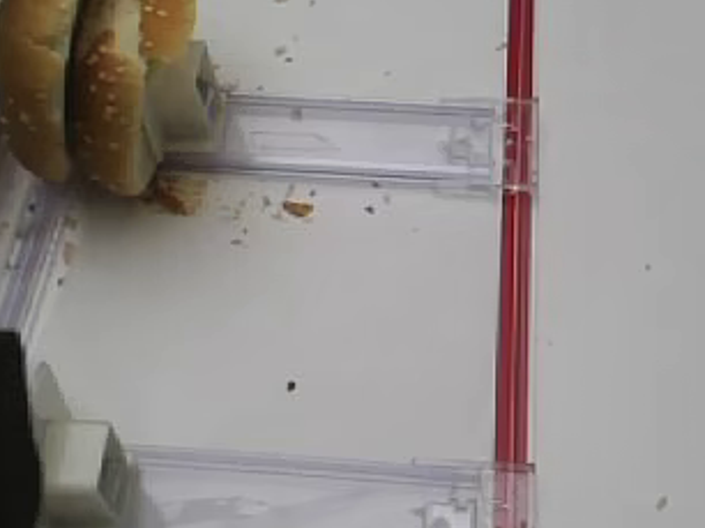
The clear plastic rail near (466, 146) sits 40.9 cm from the camera.
